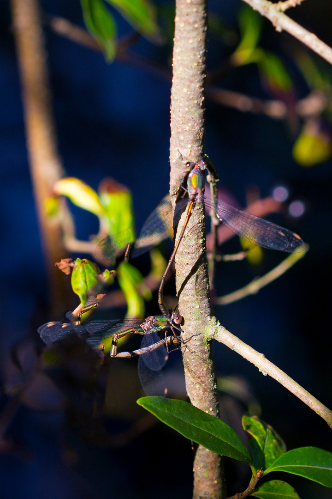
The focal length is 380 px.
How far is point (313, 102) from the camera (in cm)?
16.2
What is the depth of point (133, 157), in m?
0.173
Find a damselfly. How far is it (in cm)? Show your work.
Position in the image: (220, 211)
Endpoints: (99, 244), (293, 232)
Size in the image = √((293 − 99)² + (244 − 232)²) = 194 px
Physical size ≈ 4.3 cm
Depth = focal length × physical size ÷ size in the image = 380 × 4.3 ÷ 194 = 8.4 cm
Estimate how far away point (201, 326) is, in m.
0.065
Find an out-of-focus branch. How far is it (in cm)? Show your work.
Position in the image: (120, 45)
Endpoints: (44, 19), (170, 72)
Size in the image = √((170 − 44)² + (72 − 19)²) = 137 px
Physical size ≈ 4.7 cm
Depth = focal length × physical size ÷ size in the image = 380 × 4.7 ÷ 137 = 13.0 cm
